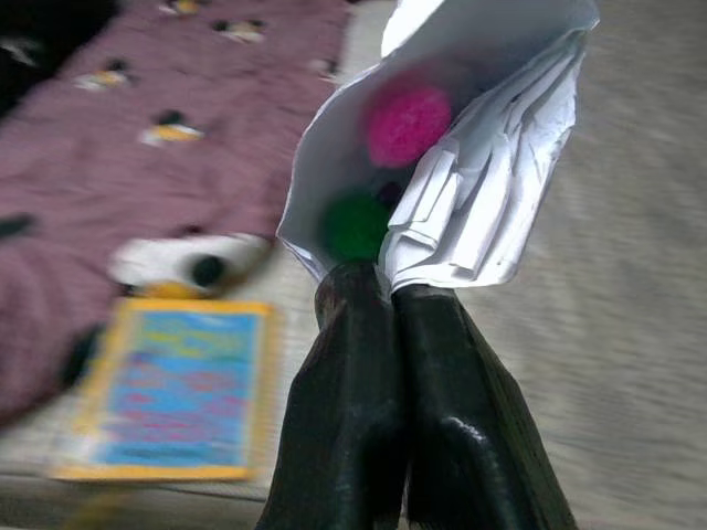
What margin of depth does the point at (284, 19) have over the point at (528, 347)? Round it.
The point at (284, 19) is 26 inches farther back.
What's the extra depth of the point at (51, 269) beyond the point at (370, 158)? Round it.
Close to 16 inches.
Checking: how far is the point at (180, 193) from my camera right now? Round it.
The camera is 25 inches from the point at (180, 193).
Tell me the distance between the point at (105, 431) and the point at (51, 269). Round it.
8 inches or so.
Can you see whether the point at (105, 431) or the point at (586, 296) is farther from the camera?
Looks like the point at (586, 296).
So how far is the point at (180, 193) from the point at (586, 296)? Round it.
Roughly 21 inches.
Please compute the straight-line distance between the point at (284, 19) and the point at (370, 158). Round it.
Around 47 inches.
